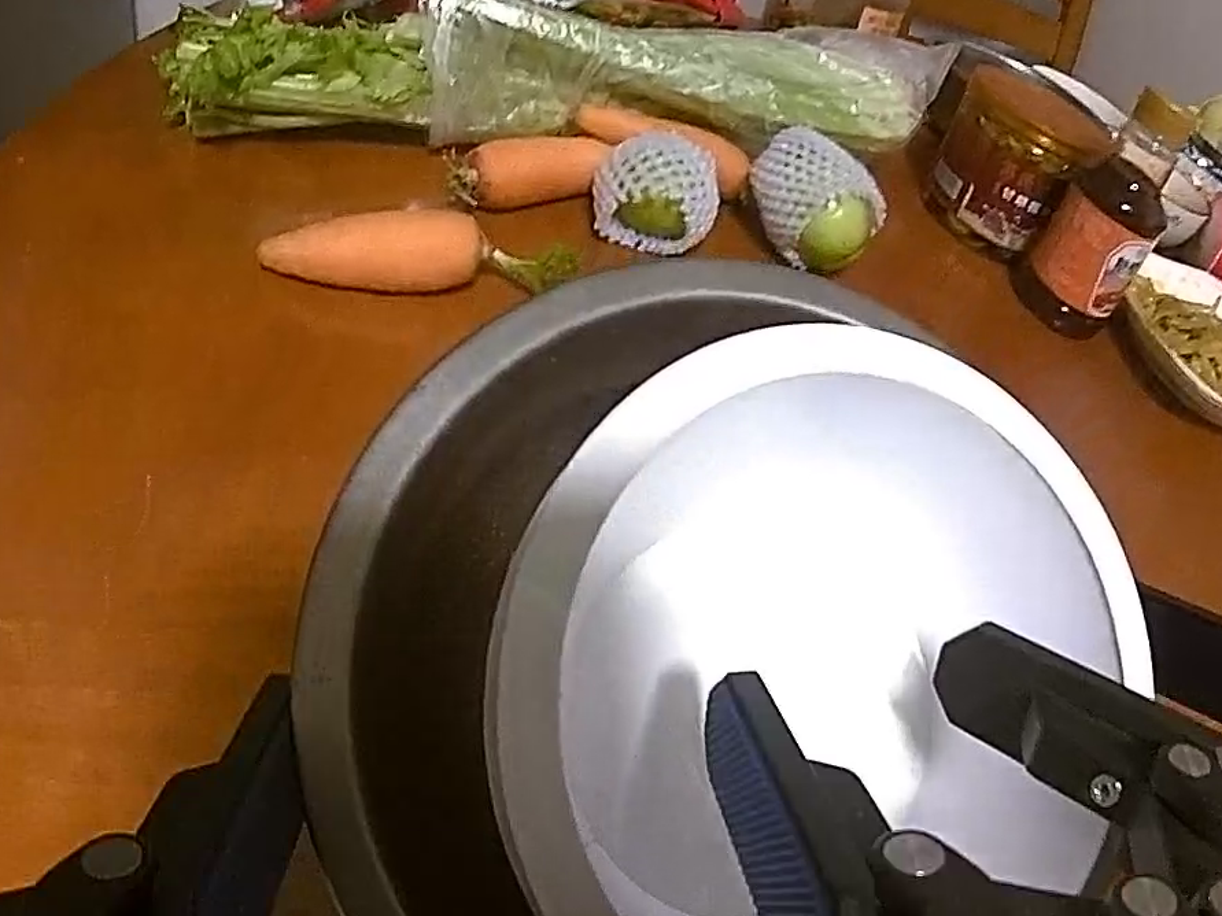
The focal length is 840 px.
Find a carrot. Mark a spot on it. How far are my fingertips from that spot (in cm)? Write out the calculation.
Where the fingertips would meet: at (520, 690), depth ≈ 13.1 cm
Carrot: at (403, 247), depth ≈ 31.4 cm
Ahead = object depth − fingertip depth = 31.4 − 13.1 = 18.3 cm
Right of the fingertips ≈ -4.5 cm
Down from the fingertips ≈ -12.1 cm
Straight-line distance = √(ahead² + right² + down²) = √(18.3² + (-4.5)² + (-12.1)²) = 22.4 cm
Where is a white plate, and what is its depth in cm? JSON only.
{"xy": [807, 508], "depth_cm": 14.5}
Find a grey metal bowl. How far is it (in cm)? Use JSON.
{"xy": [434, 508], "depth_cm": 12.3}
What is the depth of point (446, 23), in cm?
34.8
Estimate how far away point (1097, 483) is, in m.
0.33
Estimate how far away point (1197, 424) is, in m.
0.38
